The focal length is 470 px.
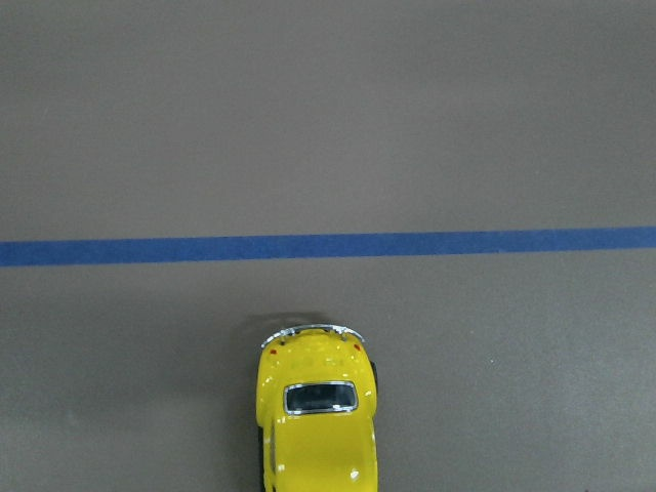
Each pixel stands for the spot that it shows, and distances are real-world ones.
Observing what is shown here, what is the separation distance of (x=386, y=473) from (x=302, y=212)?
0.378 feet

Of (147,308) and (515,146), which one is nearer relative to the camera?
(147,308)

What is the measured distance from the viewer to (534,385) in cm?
20.9

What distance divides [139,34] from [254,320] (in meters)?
0.130

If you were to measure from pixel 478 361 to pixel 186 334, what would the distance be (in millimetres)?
125

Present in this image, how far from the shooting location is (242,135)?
0.660 ft

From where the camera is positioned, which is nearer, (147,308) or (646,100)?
(147,308)

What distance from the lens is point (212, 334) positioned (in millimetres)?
194

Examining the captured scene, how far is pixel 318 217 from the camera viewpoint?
20.3cm

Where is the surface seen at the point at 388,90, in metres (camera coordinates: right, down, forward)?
(0.027, -0.068, 0.209)

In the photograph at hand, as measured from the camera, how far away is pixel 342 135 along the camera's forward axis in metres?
0.206

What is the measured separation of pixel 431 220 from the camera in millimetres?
208

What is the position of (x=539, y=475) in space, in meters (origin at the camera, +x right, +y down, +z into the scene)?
(0.092, 0.101, 0.206)

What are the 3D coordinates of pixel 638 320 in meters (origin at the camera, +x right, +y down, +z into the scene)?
(0.141, 0.035, 0.215)

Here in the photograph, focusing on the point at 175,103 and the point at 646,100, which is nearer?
the point at 175,103

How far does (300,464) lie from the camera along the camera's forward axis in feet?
0.498

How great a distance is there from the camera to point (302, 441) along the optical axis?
15.5 cm

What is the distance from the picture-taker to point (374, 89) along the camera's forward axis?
20.8 cm

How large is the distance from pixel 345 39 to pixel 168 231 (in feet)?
0.371

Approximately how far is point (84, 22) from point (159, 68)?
0.036 metres
